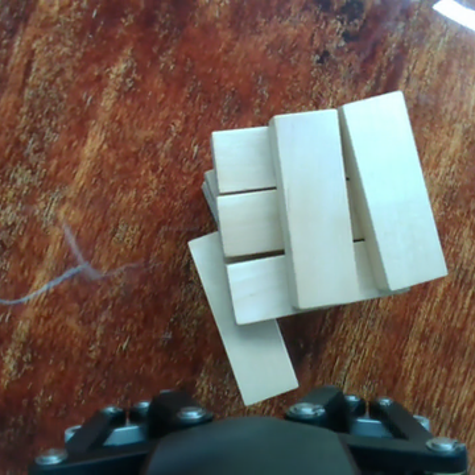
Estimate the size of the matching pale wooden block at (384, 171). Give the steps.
Physical size ≈ 7.5 cm
Endpoints: (366, 99), (413, 284)
Size in pixels = √((413 - 366)² + (284 - 99)²) = 191 px
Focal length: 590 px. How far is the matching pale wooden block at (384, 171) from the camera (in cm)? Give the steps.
Depth = focal length × physical size / size in pixels = 590 × 7.5 / 191 = 23.2 cm
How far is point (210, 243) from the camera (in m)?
0.25
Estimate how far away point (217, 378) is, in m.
0.33
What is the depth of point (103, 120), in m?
0.32
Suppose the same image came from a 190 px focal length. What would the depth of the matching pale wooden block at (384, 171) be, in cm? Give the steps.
Depth = focal length × physical size / size in pixels = 190 × 7.5 / 191 = 7.5 cm
